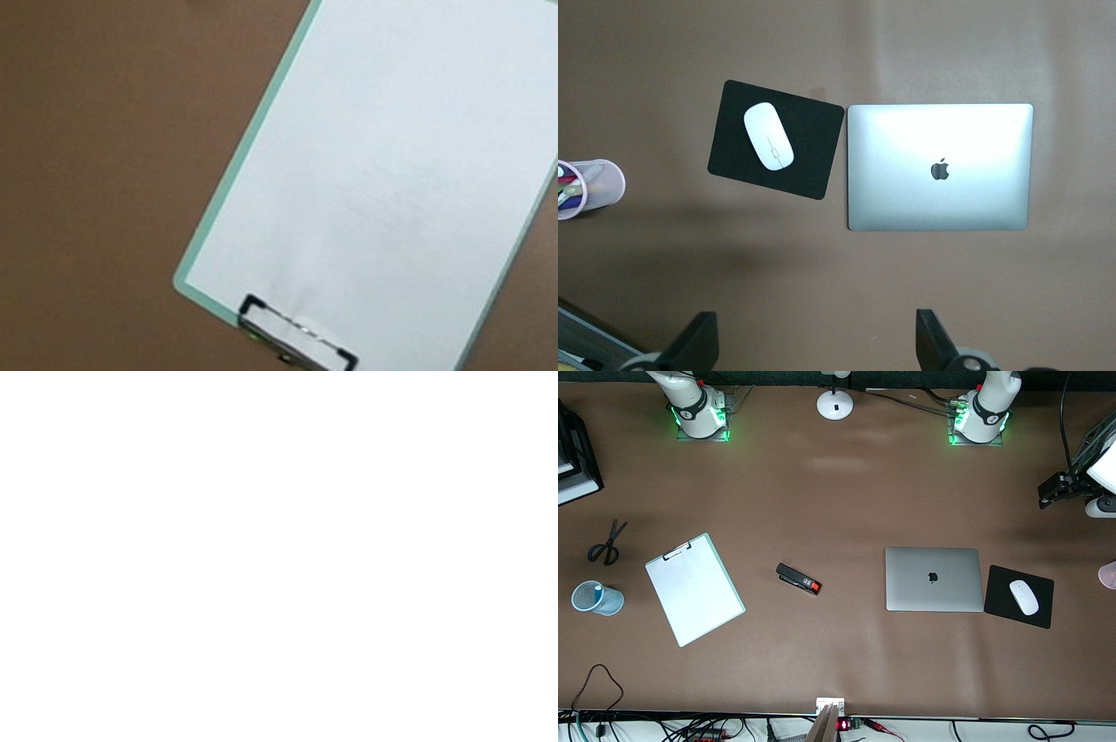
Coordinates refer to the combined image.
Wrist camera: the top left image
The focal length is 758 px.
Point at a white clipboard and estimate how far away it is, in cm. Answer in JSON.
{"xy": [402, 225], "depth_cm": 52.7}
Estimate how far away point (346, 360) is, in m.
0.516
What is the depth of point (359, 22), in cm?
57.1
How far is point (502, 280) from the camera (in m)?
0.500
